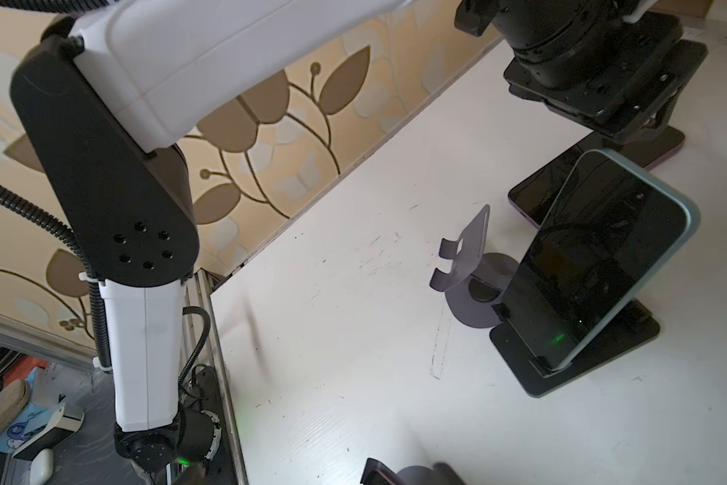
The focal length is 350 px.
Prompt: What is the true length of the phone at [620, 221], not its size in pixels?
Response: 143 mm

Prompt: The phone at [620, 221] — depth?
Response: 202 mm

